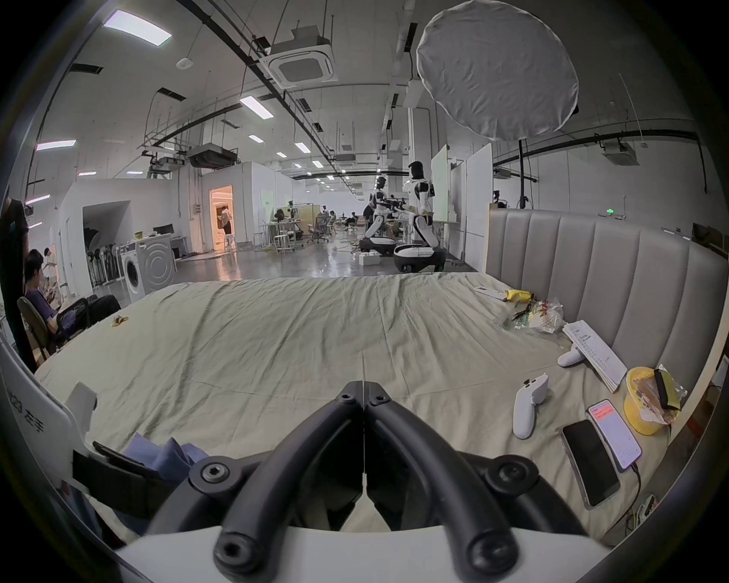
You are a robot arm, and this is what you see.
Of the surface at (491, 189) and the surface at (275, 263), the one sitting further away is the surface at (275, 263).
The z-distance from the camera to the surface at (241, 144) is 5.55 m.
The surface at (281, 120) and the surface at (275, 263) sit about 5.03 m from each other.
The distance from the camera to the surface at (426, 119) is 4.66 m.
Along the camera's viewing axis, the surface at (255, 122) is 4.91 m out.
The distance of the surface at (241, 144) from the surface at (372, 108) is about 4.58 m.
As far as I can tell, the surface at (372, 108) is 5.14 m from the camera.
